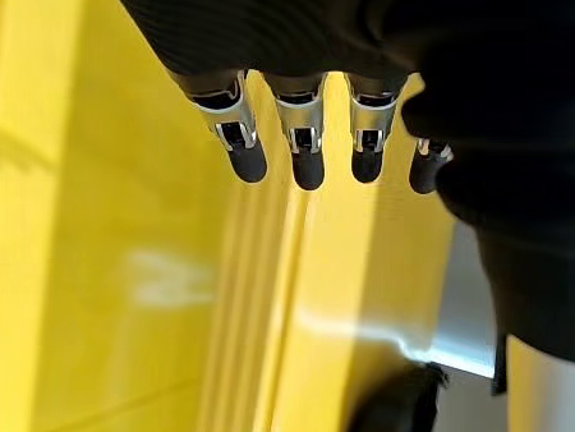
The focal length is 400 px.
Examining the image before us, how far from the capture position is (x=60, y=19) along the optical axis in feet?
1.557

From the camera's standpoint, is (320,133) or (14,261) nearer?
(320,133)

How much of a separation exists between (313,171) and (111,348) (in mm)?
495

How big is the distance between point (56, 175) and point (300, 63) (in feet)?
1.515

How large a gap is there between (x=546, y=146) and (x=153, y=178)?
58.3 centimetres

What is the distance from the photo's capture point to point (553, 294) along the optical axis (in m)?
0.058

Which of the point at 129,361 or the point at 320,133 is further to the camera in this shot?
the point at 129,361

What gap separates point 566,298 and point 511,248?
0.011m

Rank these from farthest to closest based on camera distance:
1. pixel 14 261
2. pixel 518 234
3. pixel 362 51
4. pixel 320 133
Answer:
pixel 14 261
pixel 320 133
pixel 362 51
pixel 518 234

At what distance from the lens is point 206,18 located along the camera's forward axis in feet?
0.282

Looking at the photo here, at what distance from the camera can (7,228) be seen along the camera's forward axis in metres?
0.443

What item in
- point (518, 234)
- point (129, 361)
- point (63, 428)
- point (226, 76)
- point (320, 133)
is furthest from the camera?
point (129, 361)

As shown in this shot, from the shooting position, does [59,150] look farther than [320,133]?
Yes

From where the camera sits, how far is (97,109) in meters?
0.514

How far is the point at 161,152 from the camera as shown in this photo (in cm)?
59.8

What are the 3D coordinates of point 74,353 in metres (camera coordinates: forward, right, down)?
(0.514, -0.262, 0.172)

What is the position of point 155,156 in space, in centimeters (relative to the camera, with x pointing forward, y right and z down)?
(59.0, -17.9, -7.9)

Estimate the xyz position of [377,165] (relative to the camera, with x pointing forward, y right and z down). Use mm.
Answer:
(179, 40, -22)

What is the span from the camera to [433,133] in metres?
0.067

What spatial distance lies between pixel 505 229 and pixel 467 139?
15 millimetres

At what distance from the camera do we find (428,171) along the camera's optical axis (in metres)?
0.158

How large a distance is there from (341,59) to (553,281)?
6.3 centimetres

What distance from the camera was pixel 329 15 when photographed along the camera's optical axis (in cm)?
7.4
